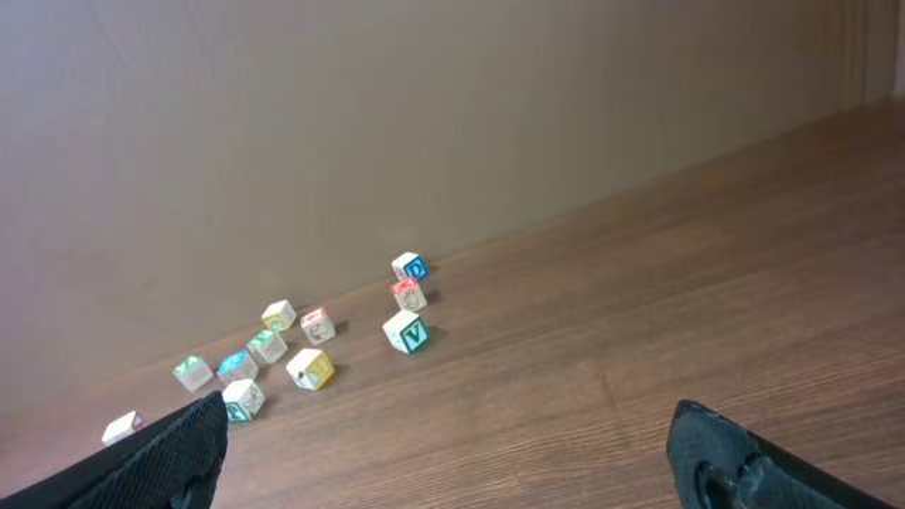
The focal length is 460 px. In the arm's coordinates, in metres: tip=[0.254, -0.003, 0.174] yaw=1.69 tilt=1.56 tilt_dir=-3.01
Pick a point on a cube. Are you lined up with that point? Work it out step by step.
Cube: at (308, 368)
Spot straight below the gripper: below the picture
Offset right in the picture ≈ -0.214 m
Offset up in the picture ≈ 0.292 m
Picture right, in the arm's axes = (cos(yaw), sin(yaw)) = (cos(1.69), sin(1.69)) = (-0.119, 0.993)
Picture up, in the arm's axes = (-sin(yaw), cos(yaw)) = (-0.993, -0.119)
Move = offset right × picture right + offset up × picture up = -0.214 × (-0.119, 0.993) + 0.292 × (-0.993, -0.119) = (-0.264, -0.247) m
Goal = tip + move = (0.254, -0.003) + (-0.264, -0.247) = (-0.010, -0.250) m
Distance to move = √((-0.264)² + (-0.247)²) = 0.362 m
Lined up (within 0.02 m)? 0.362 ≥ 0.02, so no
